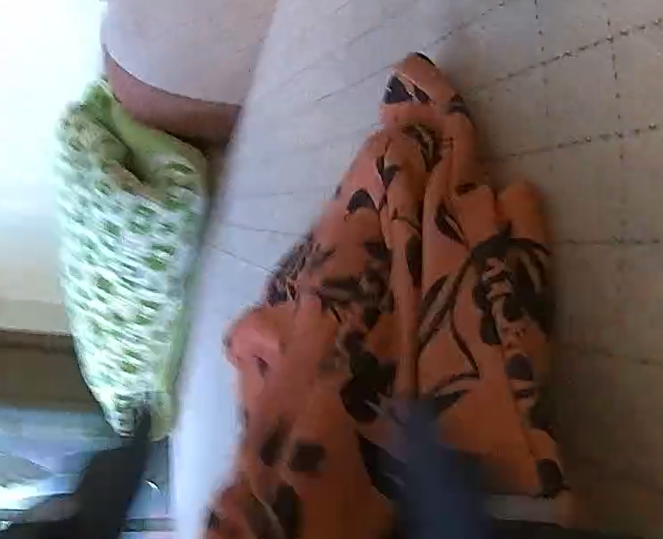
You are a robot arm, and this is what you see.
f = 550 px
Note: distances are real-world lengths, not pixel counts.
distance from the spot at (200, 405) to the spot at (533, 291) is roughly 61.0 centimeters
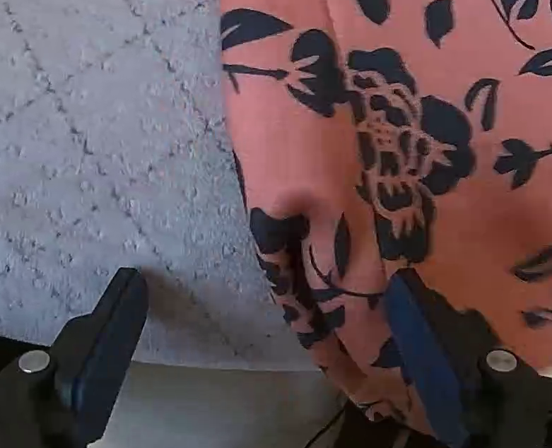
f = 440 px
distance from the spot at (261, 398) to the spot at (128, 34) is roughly 60.1 centimeters
